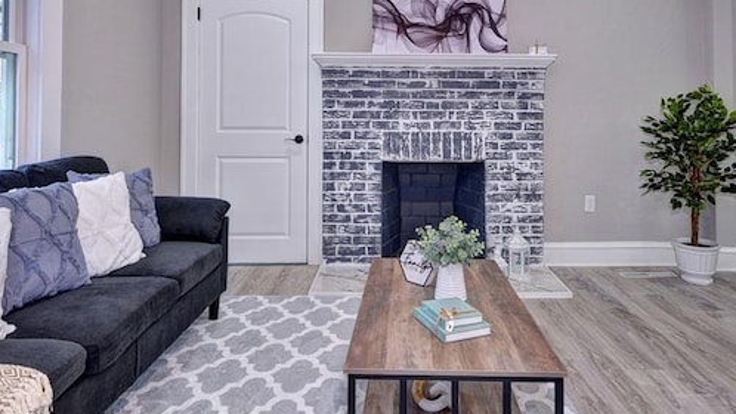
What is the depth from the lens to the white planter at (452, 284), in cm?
169.6
